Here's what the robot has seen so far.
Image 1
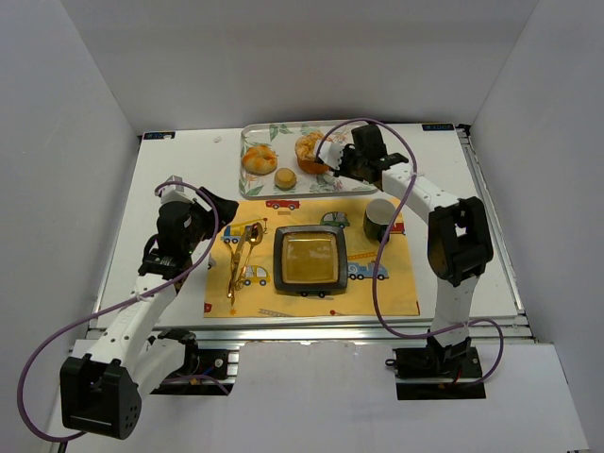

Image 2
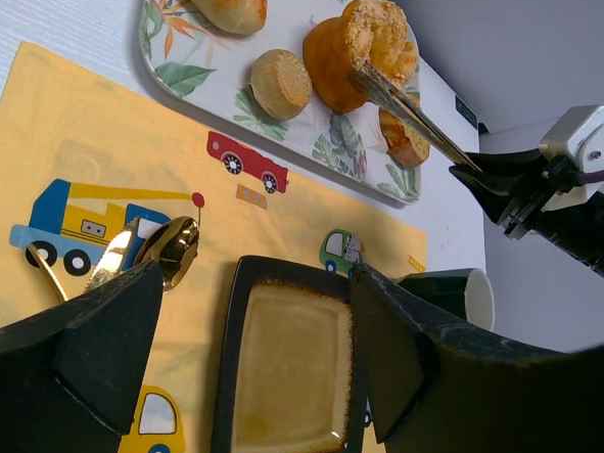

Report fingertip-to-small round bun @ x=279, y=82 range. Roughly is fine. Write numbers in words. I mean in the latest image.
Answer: twenty-seven centimetres
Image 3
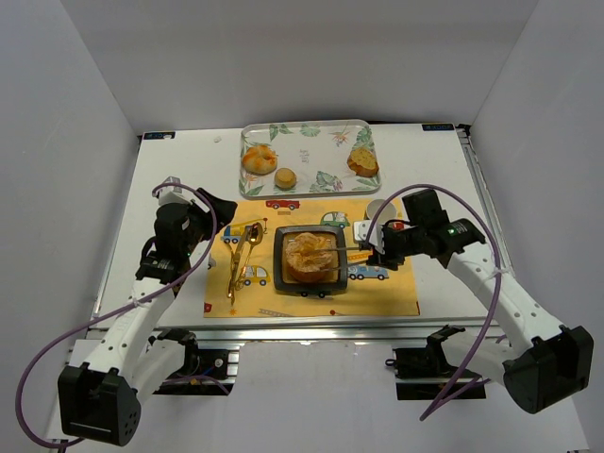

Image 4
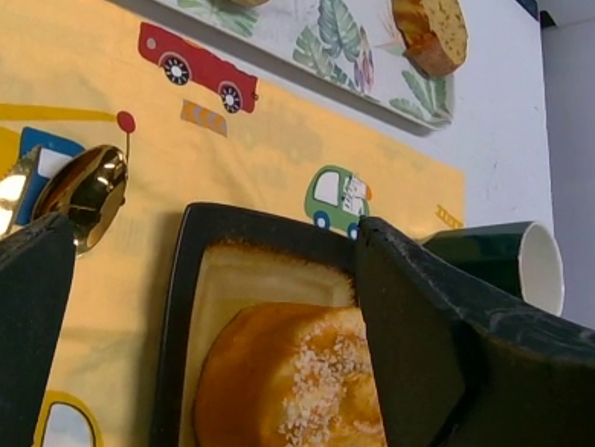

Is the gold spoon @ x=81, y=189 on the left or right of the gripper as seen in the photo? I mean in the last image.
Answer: left
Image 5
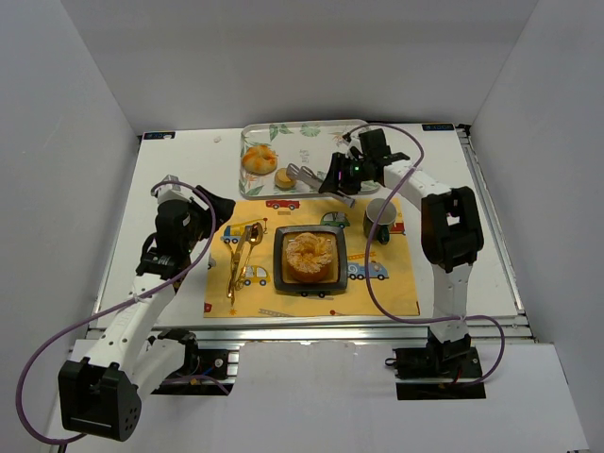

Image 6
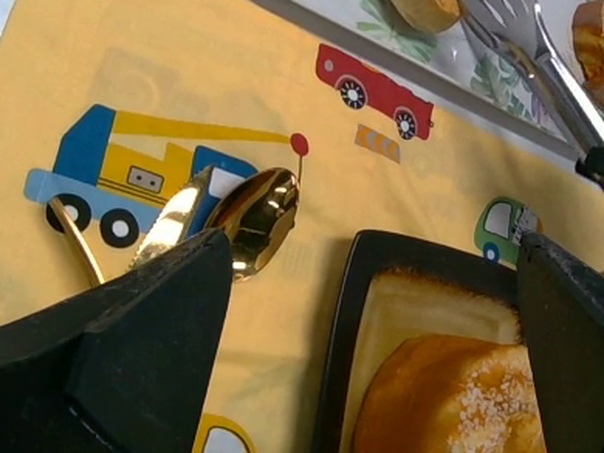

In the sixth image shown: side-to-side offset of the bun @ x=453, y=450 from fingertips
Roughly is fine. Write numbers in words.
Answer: right three centimetres
